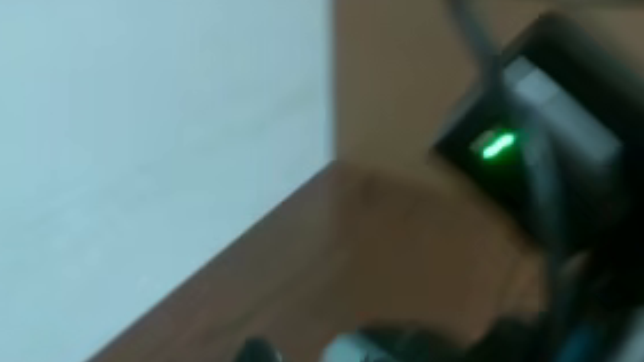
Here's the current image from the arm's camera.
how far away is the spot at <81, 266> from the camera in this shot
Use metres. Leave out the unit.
0.655
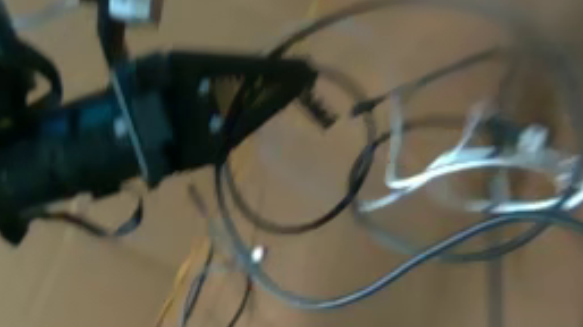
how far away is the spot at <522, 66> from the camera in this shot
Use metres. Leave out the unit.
0.525
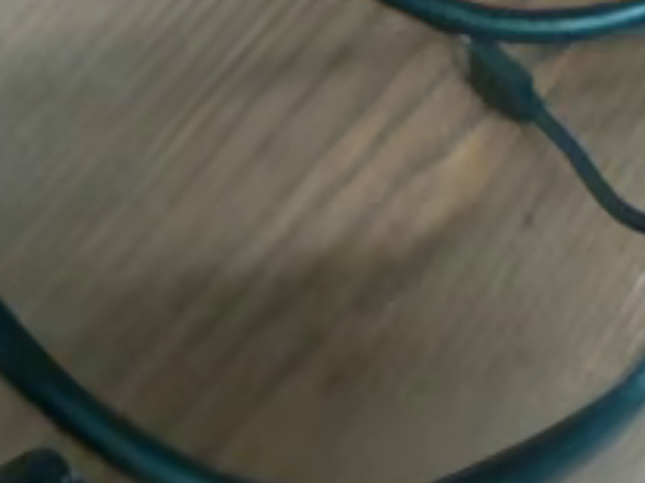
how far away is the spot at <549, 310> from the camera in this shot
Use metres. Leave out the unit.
0.273
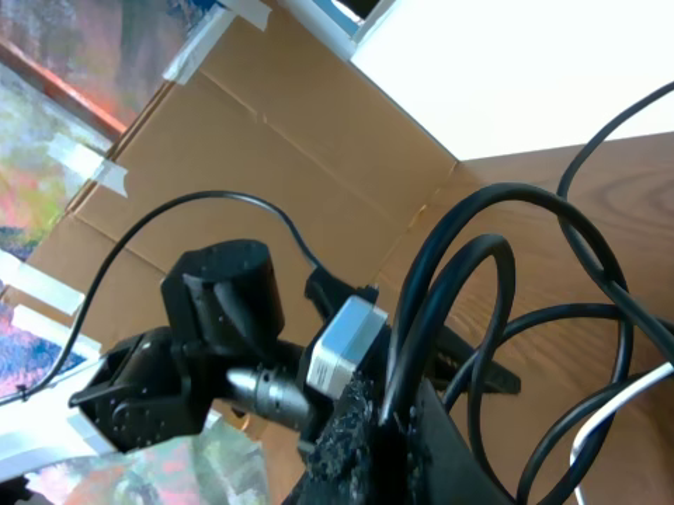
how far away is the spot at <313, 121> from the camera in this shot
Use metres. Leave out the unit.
1.007
